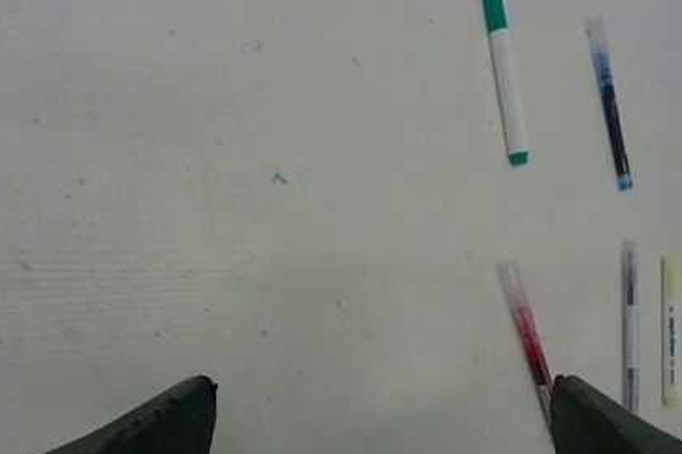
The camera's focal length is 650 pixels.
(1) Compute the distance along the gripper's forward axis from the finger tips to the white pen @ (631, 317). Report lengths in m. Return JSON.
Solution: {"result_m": 0.229}
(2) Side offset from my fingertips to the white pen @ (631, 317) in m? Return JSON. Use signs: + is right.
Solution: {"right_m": 0.168}
